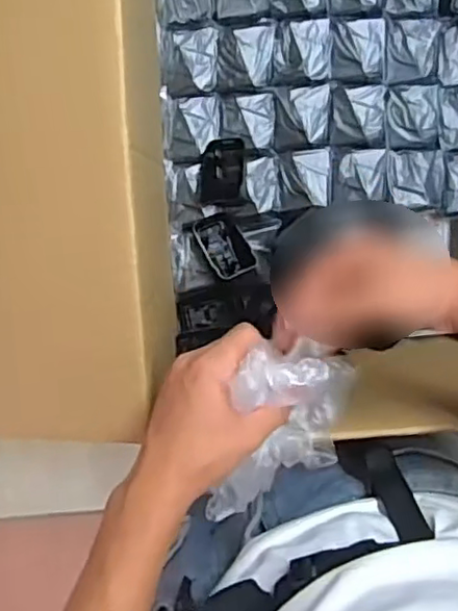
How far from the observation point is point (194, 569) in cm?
50.9

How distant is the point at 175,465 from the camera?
41.3cm

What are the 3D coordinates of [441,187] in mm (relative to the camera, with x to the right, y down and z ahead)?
(234, -129, 675)

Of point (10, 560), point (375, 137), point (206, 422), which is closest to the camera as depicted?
point (206, 422)

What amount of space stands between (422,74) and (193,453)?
0.469 m

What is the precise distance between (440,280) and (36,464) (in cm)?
108.9

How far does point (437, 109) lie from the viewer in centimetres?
65.9

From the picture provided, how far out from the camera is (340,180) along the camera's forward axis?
0.675 metres

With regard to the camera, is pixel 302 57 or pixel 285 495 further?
pixel 302 57

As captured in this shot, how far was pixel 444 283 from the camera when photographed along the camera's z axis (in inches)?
16.02

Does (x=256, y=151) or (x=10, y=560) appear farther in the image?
(x=10, y=560)

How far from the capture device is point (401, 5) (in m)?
0.629

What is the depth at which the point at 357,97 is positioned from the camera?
2.159 ft

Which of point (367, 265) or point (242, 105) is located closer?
point (367, 265)

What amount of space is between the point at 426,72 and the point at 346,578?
507mm

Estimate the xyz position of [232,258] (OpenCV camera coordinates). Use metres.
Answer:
(0.004, -0.050, 0.674)

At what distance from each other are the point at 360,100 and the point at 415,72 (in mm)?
66

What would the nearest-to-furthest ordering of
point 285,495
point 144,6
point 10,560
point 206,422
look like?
point 206,422 → point 285,495 → point 144,6 → point 10,560

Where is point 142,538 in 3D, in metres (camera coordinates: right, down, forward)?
(-0.051, 0.138, 0.400)

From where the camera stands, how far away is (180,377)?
0.434 m

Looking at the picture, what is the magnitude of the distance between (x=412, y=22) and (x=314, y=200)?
0.703 feet

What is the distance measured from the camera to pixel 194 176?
67.1 cm

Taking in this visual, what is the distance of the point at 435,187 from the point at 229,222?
0.754 ft
